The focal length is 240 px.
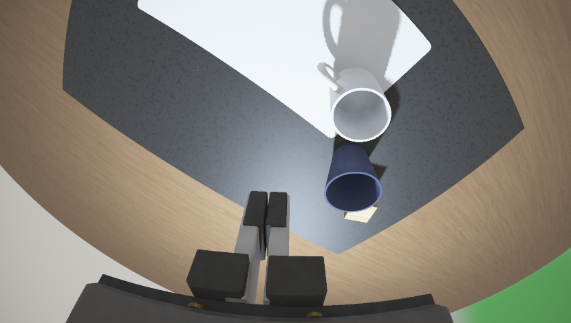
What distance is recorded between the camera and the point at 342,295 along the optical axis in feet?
8.057

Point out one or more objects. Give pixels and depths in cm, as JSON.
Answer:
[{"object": "cup", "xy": [353, 185], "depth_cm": 40.2}, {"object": "mug", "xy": [356, 106], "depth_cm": 34.1}]

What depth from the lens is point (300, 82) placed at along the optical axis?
33.3cm

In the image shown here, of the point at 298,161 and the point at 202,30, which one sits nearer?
the point at 202,30

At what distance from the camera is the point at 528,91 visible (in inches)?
29.85

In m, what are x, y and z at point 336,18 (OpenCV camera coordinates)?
(0.065, -0.184, 0.268)

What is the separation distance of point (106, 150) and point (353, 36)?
183.4 centimetres

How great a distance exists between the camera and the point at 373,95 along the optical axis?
1.067ft

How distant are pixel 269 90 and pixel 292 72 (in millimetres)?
46

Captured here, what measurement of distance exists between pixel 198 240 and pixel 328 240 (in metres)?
1.771

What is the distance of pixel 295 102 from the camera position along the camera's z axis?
0.356 metres

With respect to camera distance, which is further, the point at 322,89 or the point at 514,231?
the point at 514,231

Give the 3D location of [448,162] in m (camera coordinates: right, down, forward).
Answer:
(0.304, 0.002, 0.381)

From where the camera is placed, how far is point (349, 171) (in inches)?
12.69

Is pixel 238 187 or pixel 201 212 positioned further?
pixel 201 212

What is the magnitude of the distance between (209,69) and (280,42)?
116 millimetres

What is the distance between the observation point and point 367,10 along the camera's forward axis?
10.00 inches

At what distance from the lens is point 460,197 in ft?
4.177
